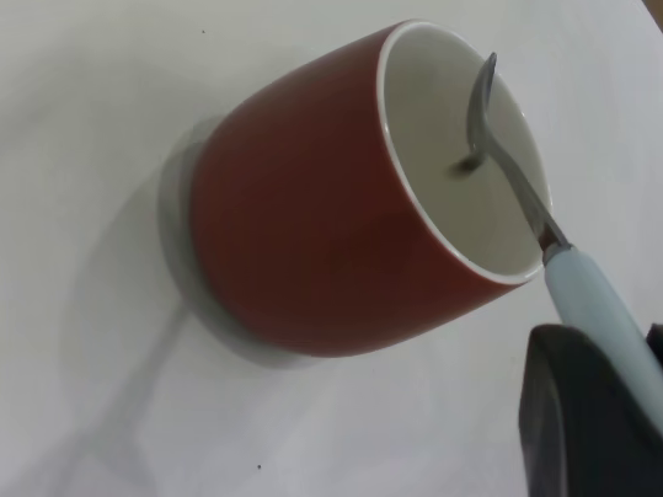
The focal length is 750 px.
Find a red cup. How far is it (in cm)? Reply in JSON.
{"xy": [311, 239], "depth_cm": 20.0}
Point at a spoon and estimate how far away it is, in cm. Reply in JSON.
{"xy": [605, 300], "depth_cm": 12.7}
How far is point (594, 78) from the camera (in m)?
0.528
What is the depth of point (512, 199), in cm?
22.7
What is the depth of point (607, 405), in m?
0.098
